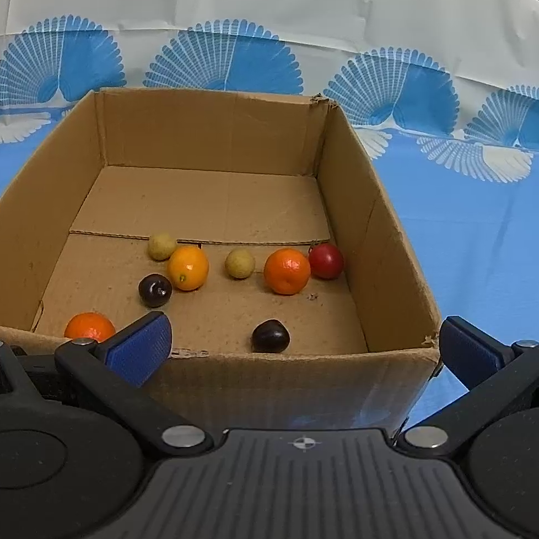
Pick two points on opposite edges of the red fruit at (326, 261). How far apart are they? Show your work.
Physical span ≈ 3.2 cm
Opposite edges: (322, 243), (330, 279)
Apparent span = √((330 - 322)² + (279 - 243)²) = 37 px
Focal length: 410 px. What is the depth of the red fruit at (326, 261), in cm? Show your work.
Distance from the camera = focal length × physical span / apparent span = 410 × 3.2 / 37 = 35.5 cm
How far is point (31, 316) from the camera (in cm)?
27.0
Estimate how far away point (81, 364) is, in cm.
7.7
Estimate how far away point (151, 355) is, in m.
0.115
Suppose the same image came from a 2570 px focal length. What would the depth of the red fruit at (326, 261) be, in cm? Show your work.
Distance from the camera = focal length × physical span / apparent span = 2570 × 3.2 / 37 = 222.3 cm
